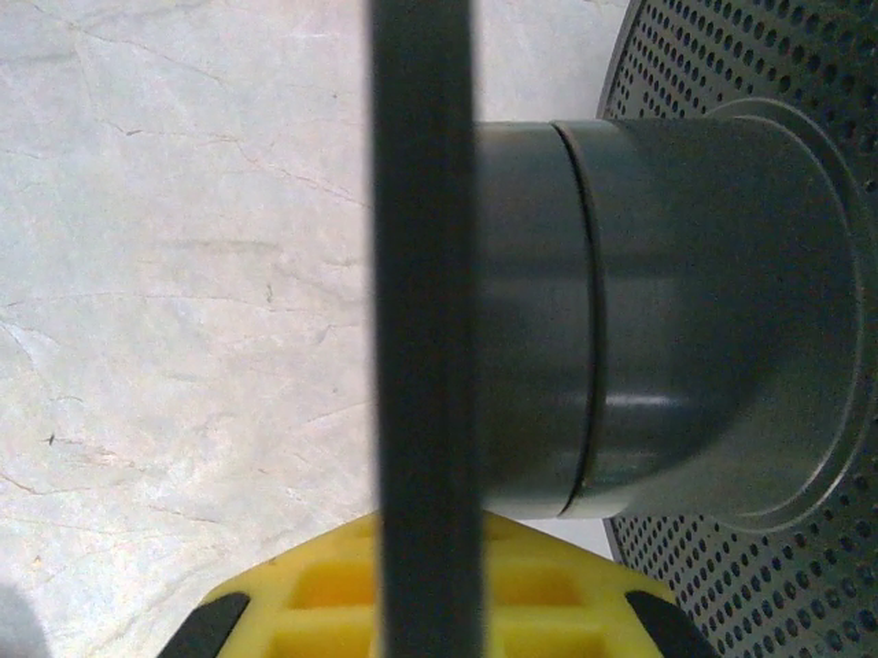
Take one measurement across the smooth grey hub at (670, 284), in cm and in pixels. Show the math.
True span: about 7.0 cm
Endpoints: (670, 121), (670, 513)
Span in pixels = 513 - 121 = 392 px
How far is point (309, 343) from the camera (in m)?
0.34
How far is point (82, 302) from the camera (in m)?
0.33
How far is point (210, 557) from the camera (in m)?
0.32
